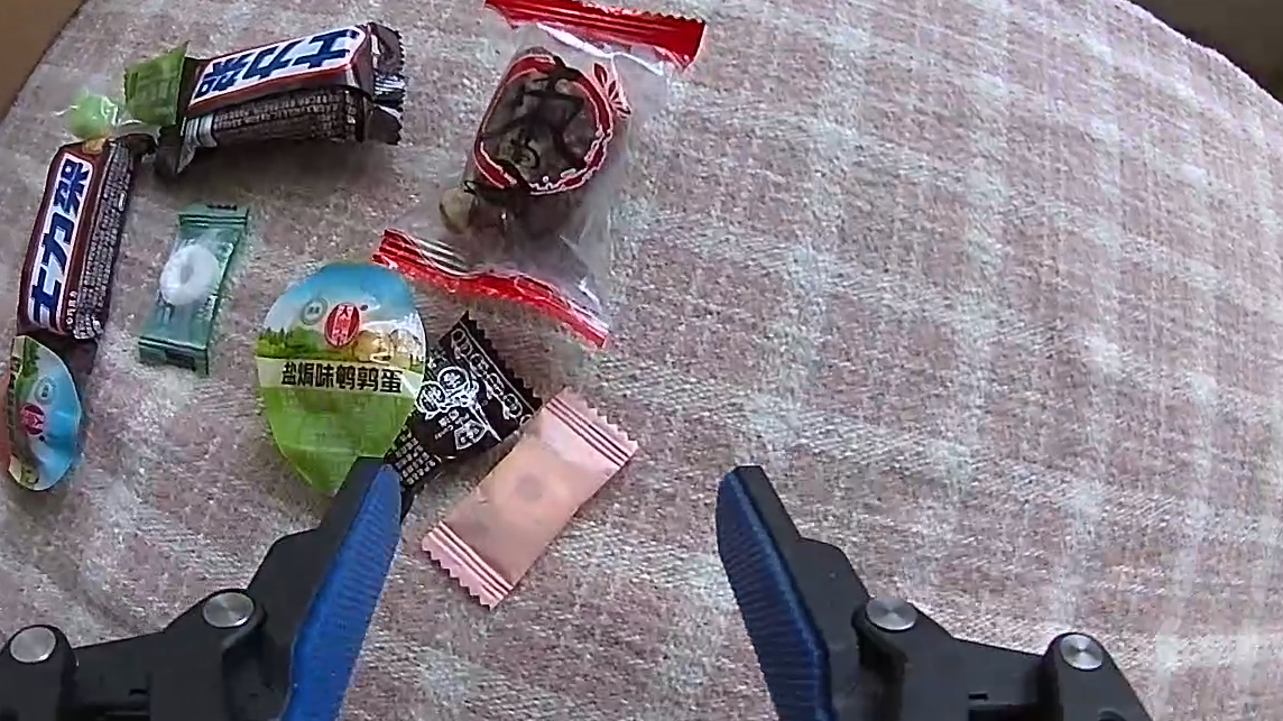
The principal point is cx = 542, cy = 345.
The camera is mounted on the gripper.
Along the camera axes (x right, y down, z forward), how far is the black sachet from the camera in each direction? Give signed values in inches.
-0.7, 0.9, 6.0
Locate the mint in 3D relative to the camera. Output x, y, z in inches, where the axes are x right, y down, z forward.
-3.8, -0.2, 6.7
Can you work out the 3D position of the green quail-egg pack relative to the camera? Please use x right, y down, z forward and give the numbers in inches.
-1.8, 0.7, 5.7
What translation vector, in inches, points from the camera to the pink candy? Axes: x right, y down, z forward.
-0.2, 1.7, 5.8
